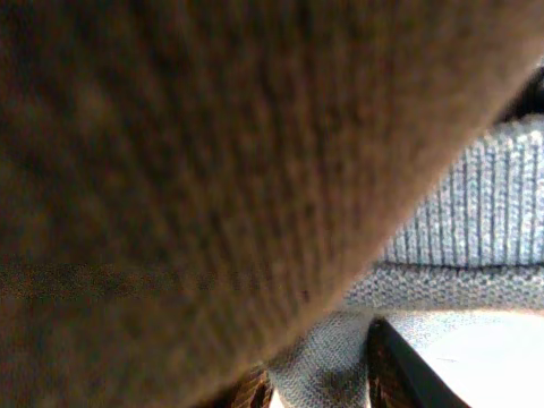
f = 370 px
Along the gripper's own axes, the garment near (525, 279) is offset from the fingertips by 3.8 cm right, 3.0 cm up and 1.6 cm back.
